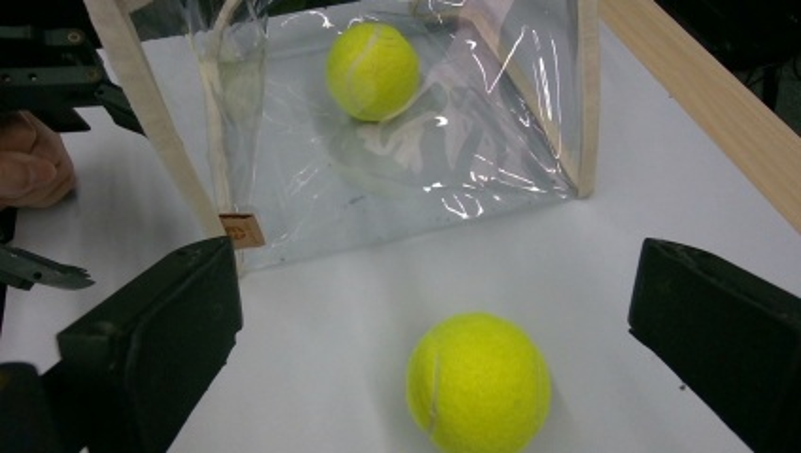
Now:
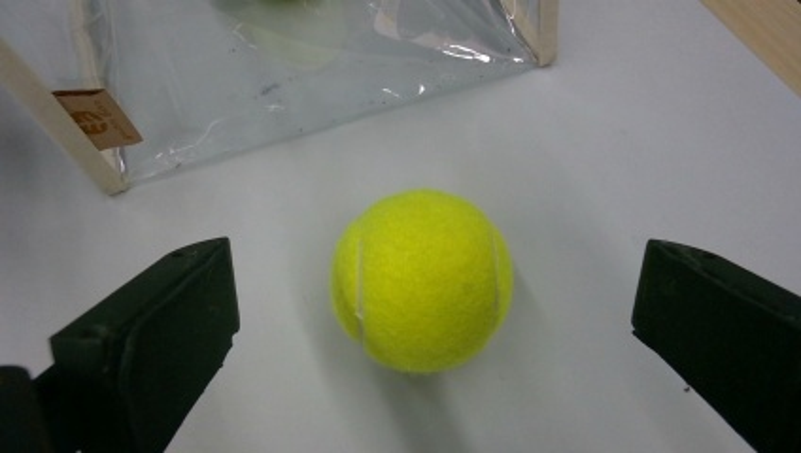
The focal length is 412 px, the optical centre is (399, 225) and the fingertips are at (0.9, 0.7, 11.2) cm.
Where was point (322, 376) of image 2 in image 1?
[387, 451]
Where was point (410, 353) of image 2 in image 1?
[470, 449]
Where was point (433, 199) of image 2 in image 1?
[493, 327]
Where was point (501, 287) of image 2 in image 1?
[541, 403]
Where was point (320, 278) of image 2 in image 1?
[392, 368]
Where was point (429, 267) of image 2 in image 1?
[490, 385]
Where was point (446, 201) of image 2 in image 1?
[503, 328]
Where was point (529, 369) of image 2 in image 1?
out of view
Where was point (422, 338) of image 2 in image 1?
[480, 438]
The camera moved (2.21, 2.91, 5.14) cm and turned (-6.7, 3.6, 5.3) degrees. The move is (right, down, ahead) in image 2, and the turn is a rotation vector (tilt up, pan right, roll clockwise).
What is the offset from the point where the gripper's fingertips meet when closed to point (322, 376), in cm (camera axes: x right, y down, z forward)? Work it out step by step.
In image 1: (387, 451)
Lens distortion: small
Without the rotation = (387, 451) rotated by (6.7, -3.6, -5.3) degrees = (380, 394)
Disparity in x = 380 − 322 = 58 px
Pixels from centre = 380 − 399 = -19 px
Depth = (focal length × move right − pixels from centre × move ahead) ÷ disparity = (412 × 2.21 − (-19) × 5.14) ÷ 58 = (910.52 − (-97.66)) ÷ 58 = 1008.18 ÷ 58 = 17.4 cm
Right of the camera = (x − centre x) × depth ÷ focal length = (322 − 399) × 17.4 ÷ 412 = -3.3 cm
Down from the camera = (y − centre y) × depth ÷ focal length = (376 − 225) × 17.4 ÷ 412 = 6.4 cm
Offset = (right, down, depth) − fingertips = (-3.3, 6.4, 17.4) − (0.9, 0.7, 11.2) = (-4.2, 5.7, 6.2) cm
Between the fingers? no
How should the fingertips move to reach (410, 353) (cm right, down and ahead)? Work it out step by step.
In image 1: (470, 449)
Lens distortion: small
Without the rotation = (470, 449) rotated by (6.7, -3.6, -5.3) degrees = (458, 383)
Disparity in x = 458 − 410 = 48 px
Pixels from centre = 458 − 399 = 59 px
Depth = (focal length × move right − pixels from centre × move ahead) ÷ disparity = (412 × 2.21 − 59 × 5.14) ÷ 48 = (910.52 − 303.26) ÷ 48 = 607.26 ÷ 48 = 12.7 cm
Right of the camera = (x − centre x) × depth ÷ focal length = (410 − 399) × 12.7 ÷ 412 = 0.3 cm
Down from the camera = (y − centre y) × depth ÷ focal length = (353 − 225) × 12.7 ÷ 412 = 3.9 cm
Offset = (right, down, depth) − fingertips = (0.3, 3.9, 12.7) − (0.9, 0.7, 11.2) = (-0.6, 3.2, 1.5) cm
Between the fingers? no
